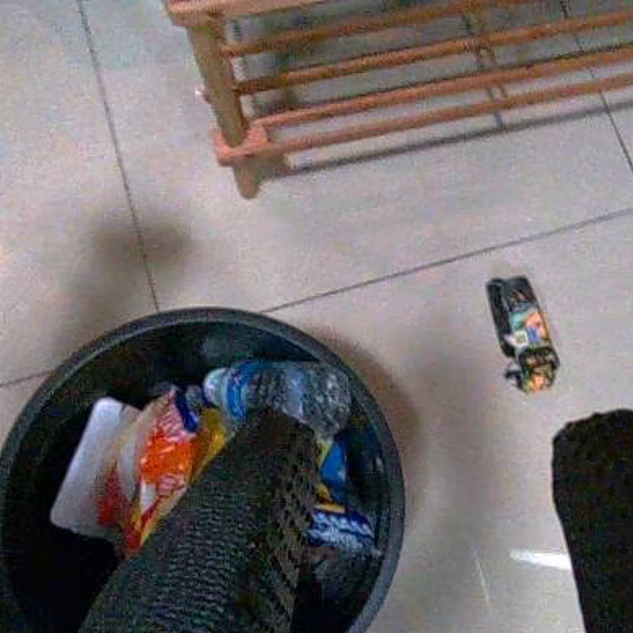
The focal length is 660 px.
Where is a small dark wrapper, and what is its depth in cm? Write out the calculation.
Position in the image: (523, 334)
Edge pixels: (511, 278), (536, 389)
Size in the image = √((536 − 511)² + (389 − 278)²) = 114 px
Physical size ≈ 12.0 cm
Depth = focal length × physical size / size in the image = 660 × 12.0 / 114 = 69.5 cm
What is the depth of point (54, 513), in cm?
45.6
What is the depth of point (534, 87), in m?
0.743
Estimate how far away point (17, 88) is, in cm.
73.3
